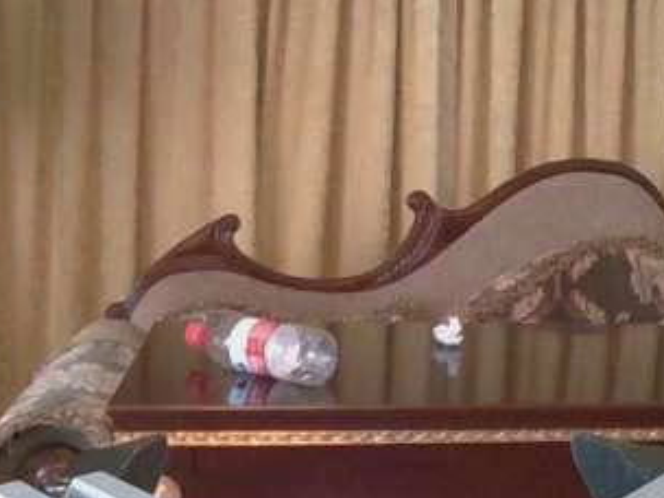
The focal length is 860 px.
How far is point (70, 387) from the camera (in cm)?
169.1
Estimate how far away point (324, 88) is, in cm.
300.1
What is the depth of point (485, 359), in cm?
112.4
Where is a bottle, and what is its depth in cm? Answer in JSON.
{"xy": [298, 354], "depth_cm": 97.1}
